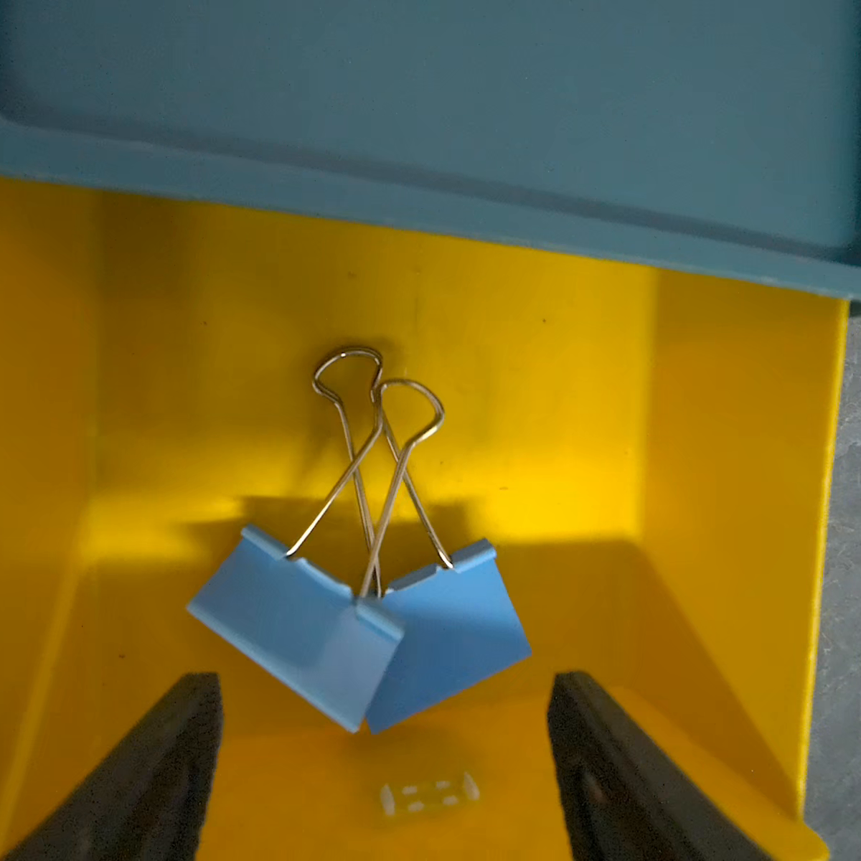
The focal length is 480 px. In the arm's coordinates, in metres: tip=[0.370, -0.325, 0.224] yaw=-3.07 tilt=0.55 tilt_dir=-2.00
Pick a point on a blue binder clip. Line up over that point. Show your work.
Blue binder clip: pixel (321, 638)
Where the gripper would land: (280, 516)
Offset right in the picture: about -0.005 m (as if seen from straight overhead; perspective puts the point's pixel right of the landing spot)
Offset up in the picture: about -0.002 m
Picture right, in the arm's axes = (cos(yaw), sin(yaw)) = (cos(-3.07), sin(-3.07)) = (-0.997, -0.072)
Picture up, in the arm's axes = (-sin(yaw), cos(yaw)) = (0.072, -0.997)
Move = offset right * picture right + offset up * picture up = -0.005 * (-0.997, -0.072) + (-0.002) * (0.072, -0.997) = (0.005, 0.002) m
Target = tip + move = (0.370, -0.325) + (0.005, 0.002) = (0.375, -0.323) m
Distance to move = sqrt(0.005^2 + 0.002^2) = 0.005 m
Lined up before the move (within 0.02 m)? 0.005 < 0.02, so yes
